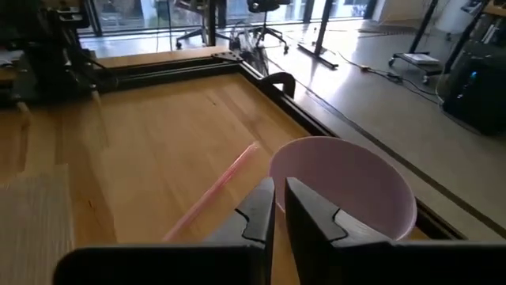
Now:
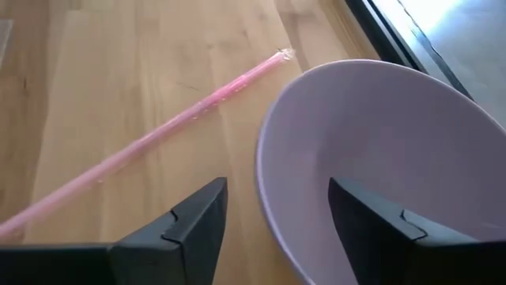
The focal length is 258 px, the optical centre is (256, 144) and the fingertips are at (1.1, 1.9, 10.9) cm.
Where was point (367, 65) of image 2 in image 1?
[309, 139]
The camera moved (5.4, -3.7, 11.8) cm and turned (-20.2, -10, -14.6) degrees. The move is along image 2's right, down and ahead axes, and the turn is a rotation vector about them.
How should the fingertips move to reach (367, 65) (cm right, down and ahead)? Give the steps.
Same point in image 1: (309, 139)
Lens distortion: small
Corrected for the turn = (309, 139) rotated by (20.2, 10, 14.6) degrees = (375, 63)
Parallax in x = 375 - 367 = 8 px, too small to triangulate
Estimated depth ≈ 15.8 cm
Right of the camera = (x - centre x) × depth / focal length = (367 - 256) × 15.8 / 258 = 6.8 cm
Down from the camera = (y - centre y) × depth / focal length = (65 - 144) × 15.8 / 258 = -4.8 cm
From the fingertips = (right, down, depth) - fingertips = (6.8, -4.8, 15.8) - (1.1, 1.9, 10.9) = (5.7, -6.7, 4.9) cm
Between the fingers? no
